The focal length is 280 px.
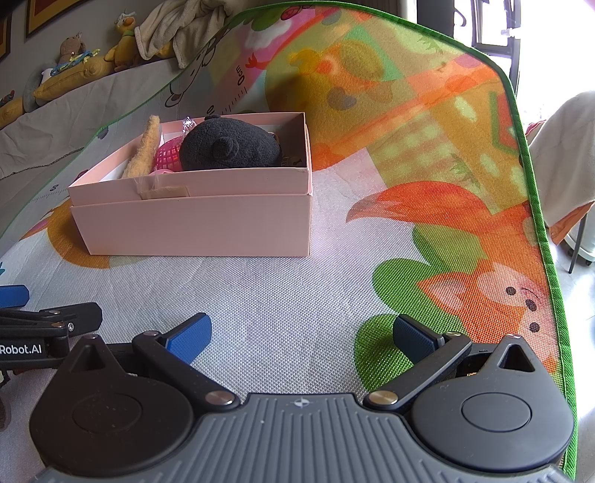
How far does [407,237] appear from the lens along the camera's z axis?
216 mm

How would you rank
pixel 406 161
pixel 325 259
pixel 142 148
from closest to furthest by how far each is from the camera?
pixel 325 259, pixel 142 148, pixel 406 161

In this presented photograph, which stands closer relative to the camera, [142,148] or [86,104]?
[142,148]

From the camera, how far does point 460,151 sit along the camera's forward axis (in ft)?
0.856

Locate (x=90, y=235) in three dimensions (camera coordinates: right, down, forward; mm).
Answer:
(-177, -13, 182)

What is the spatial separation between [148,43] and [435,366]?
112.8cm

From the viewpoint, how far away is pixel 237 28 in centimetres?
41.0

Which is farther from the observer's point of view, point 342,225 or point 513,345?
point 342,225

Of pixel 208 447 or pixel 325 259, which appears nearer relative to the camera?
pixel 208 447

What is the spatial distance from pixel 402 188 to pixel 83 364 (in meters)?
0.290

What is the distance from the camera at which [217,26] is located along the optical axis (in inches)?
25.24

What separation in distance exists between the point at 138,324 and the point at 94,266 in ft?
0.302

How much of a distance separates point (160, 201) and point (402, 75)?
0.317 metres

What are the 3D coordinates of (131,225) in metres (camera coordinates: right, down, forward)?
(-0.126, -0.019, 0.177)

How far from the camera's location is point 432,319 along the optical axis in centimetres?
15.3

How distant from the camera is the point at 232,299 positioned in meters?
0.167

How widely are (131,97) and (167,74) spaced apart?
6.57 inches

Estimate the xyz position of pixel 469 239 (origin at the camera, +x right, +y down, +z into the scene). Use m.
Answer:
(0.146, -0.010, 0.210)

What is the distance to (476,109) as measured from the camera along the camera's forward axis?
25.3 centimetres

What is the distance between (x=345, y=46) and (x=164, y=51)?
31.65 inches

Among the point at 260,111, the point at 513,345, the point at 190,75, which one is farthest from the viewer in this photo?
the point at 190,75

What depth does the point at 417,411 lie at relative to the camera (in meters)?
0.048

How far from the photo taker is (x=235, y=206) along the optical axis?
0.170m
